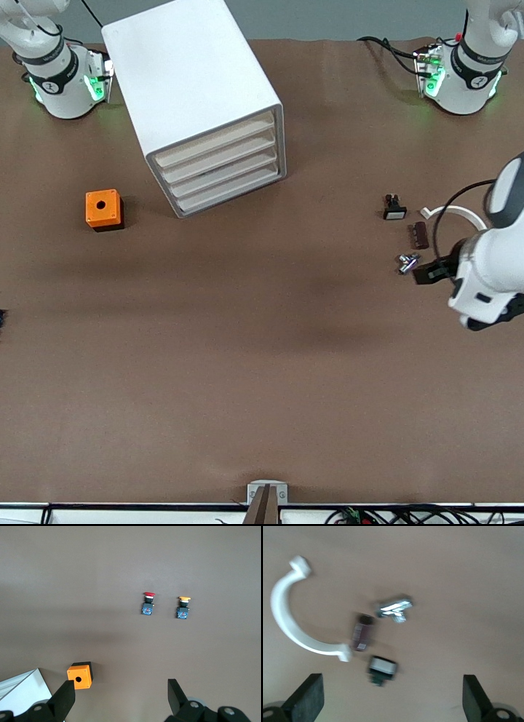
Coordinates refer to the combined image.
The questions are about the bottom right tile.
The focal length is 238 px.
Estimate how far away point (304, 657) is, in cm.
47.6
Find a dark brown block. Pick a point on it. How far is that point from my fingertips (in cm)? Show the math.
Where the fingertips would meet: pixel (393, 687), depth ≈ 16.4 cm
Dark brown block: pixel (361, 633), depth ≈ 39.9 cm
Forward = object depth − fingertip depth = 39.9 − 16.4 = 23.5 cm
Right of the fingertips ≈ -6.8 cm
Down from the fingertips ≈ -0.3 cm
Total distance = √(forward² + right² + down²) = √(23.5² + (-6.8)² + (-0.3)²) = 24.5 cm
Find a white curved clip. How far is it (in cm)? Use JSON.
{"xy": [282, 612], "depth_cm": 41.5}
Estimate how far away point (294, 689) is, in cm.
52.5
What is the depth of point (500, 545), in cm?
33.1
